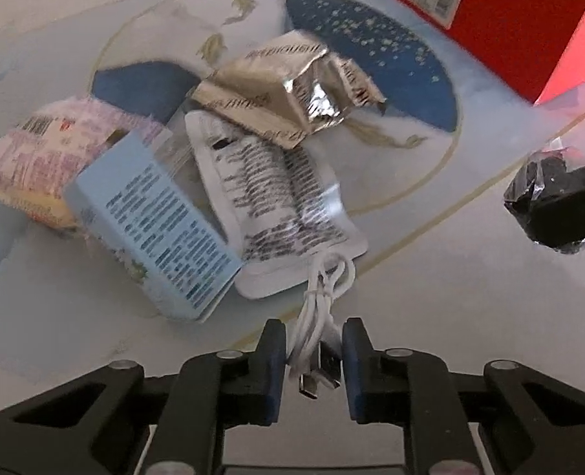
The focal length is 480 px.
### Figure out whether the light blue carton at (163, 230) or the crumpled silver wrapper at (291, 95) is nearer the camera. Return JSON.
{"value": "light blue carton"}

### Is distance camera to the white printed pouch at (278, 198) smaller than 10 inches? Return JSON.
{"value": true}

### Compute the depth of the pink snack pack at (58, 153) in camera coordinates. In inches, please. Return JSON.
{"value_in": 7.5}

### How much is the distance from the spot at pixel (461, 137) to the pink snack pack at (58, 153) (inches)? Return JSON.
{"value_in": 9.1}

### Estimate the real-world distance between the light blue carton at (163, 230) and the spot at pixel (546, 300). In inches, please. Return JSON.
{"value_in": 7.5}

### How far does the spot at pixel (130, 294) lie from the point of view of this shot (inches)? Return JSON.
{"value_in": 8.0}

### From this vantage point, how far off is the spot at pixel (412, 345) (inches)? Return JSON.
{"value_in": 8.1}

